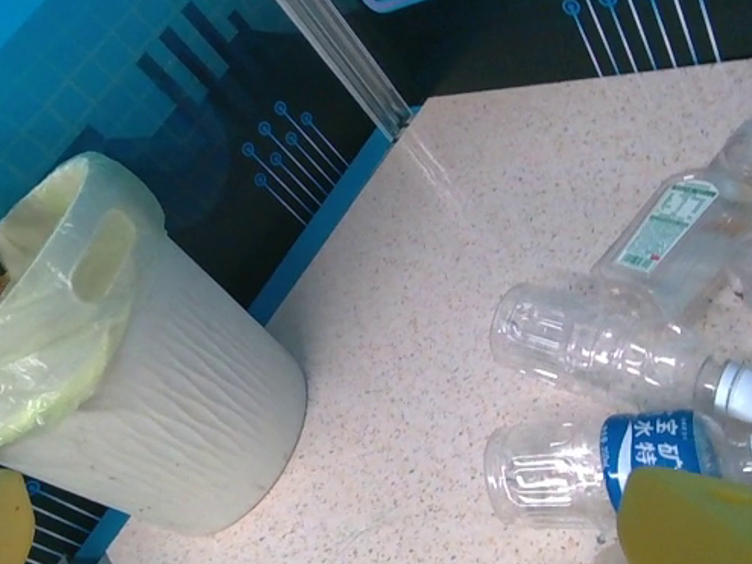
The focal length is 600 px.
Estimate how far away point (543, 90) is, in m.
0.665
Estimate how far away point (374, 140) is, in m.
0.865
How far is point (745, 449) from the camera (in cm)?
29.6
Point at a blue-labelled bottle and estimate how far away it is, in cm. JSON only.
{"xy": [556, 473], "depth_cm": 33.8}
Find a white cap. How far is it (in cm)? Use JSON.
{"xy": [742, 394], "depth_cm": 32.0}
